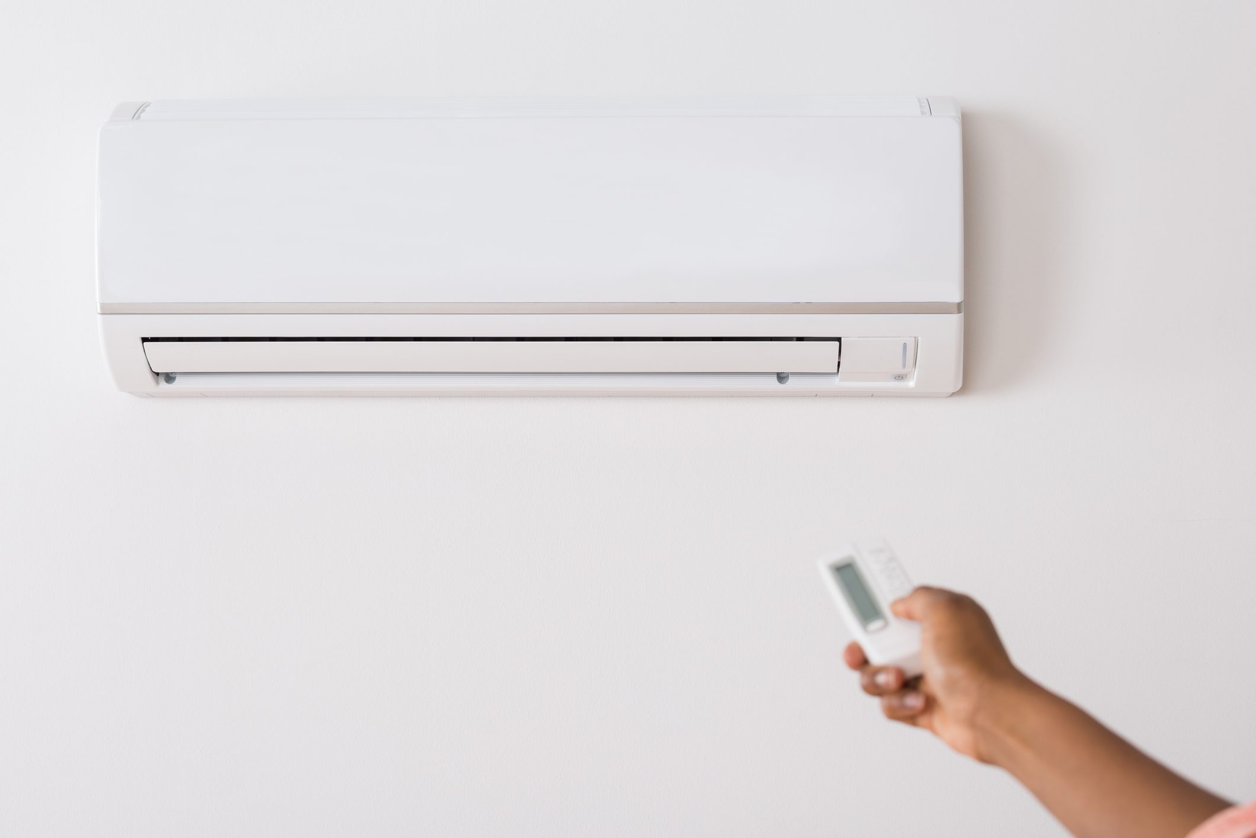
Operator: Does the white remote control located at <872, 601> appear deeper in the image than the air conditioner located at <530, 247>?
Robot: no
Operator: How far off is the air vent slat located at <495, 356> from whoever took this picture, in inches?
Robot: 45.5 inches
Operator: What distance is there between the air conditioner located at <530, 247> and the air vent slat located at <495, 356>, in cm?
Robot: 11.2 centimeters
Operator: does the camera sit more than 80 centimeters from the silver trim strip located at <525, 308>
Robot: yes
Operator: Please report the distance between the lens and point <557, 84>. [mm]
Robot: 1194 millimeters
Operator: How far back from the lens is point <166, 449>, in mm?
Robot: 1231 millimeters
